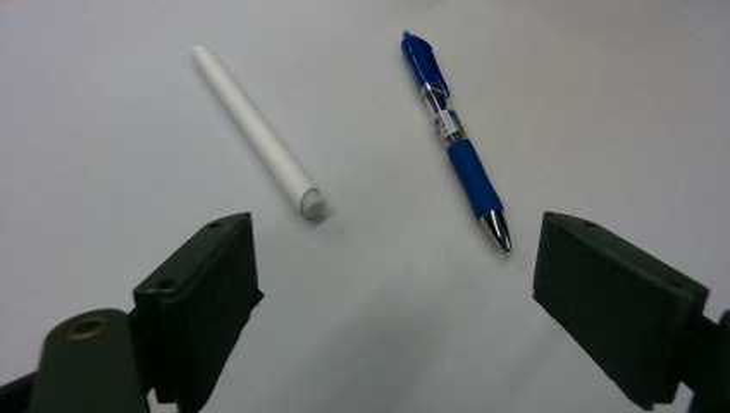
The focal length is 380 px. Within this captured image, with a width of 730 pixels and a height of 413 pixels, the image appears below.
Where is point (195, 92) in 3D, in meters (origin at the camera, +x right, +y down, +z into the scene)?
(-0.101, -0.068, 0.221)

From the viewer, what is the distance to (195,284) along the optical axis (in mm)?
67

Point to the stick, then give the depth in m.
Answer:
[259, 131], 0.192 m

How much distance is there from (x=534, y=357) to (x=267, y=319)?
97mm

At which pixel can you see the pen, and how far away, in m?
(457,143), 0.170 m

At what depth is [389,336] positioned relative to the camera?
0.136 metres

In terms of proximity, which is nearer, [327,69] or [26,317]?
[26,317]

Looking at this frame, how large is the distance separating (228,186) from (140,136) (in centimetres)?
6.8

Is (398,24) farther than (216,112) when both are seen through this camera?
Yes

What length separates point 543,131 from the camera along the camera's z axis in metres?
0.185

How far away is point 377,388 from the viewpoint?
127 mm

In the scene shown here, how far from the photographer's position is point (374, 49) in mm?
232

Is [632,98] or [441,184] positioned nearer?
[441,184]

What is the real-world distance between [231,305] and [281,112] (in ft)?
0.473

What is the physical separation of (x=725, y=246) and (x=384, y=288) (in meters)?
0.135

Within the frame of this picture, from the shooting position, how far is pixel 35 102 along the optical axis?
0.226m

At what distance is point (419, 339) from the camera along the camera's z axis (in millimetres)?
135

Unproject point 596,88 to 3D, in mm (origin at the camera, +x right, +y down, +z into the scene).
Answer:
(125, -64, 200)

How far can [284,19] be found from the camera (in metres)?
0.257
